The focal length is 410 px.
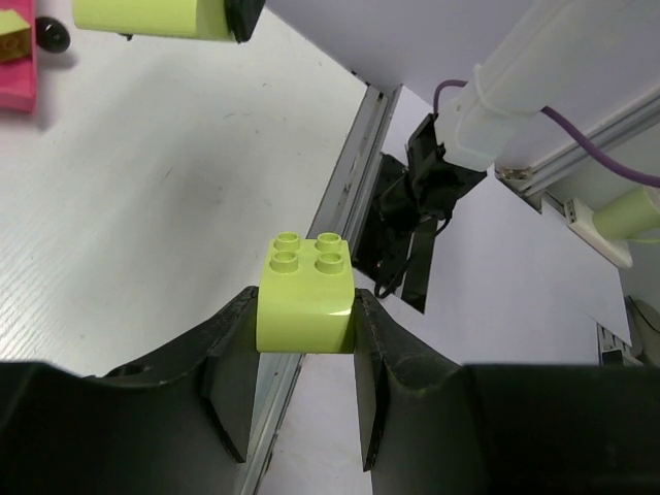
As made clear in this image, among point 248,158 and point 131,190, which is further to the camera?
point 248,158

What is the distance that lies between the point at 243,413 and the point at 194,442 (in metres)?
0.04

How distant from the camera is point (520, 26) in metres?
0.31

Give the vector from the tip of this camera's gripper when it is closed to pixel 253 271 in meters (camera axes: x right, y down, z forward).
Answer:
(-0.063, 0.003, 0.254)

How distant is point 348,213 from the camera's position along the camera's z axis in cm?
51.0

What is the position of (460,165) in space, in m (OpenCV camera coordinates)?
(0.136, -0.084, 0.396)

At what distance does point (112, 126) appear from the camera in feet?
1.27

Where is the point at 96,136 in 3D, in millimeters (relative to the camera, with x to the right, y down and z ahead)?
(-212, -108, 376)

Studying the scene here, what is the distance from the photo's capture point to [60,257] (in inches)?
12.55

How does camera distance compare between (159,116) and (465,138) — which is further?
(159,116)

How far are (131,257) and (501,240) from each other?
0.55 metres

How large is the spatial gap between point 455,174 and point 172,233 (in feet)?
0.92

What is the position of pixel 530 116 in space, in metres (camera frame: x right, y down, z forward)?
(0.178, -0.116, 0.344)

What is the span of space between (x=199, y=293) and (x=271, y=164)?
0.602 ft

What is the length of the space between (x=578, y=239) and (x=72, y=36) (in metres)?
0.89

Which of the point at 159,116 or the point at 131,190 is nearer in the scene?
the point at 131,190

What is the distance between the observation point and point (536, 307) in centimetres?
63.2

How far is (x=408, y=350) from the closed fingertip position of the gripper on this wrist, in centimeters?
6.7

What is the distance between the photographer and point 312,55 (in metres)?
0.60

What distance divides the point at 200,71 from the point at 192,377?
0.48 m

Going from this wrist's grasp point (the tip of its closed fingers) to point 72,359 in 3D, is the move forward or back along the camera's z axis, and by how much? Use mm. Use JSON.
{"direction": "forward", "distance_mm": 146}

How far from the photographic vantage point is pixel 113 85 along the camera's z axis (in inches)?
16.06

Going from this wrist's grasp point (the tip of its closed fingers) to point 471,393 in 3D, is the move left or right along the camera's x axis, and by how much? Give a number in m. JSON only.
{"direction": "right", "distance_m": 0.020}

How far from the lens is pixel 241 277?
0.39m

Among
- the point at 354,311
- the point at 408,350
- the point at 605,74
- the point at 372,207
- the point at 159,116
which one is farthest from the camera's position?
the point at 605,74

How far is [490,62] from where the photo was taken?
0.34 m

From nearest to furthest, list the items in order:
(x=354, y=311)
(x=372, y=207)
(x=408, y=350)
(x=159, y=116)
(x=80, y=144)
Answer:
(x=408, y=350) → (x=354, y=311) → (x=80, y=144) → (x=159, y=116) → (x=372, y=207)
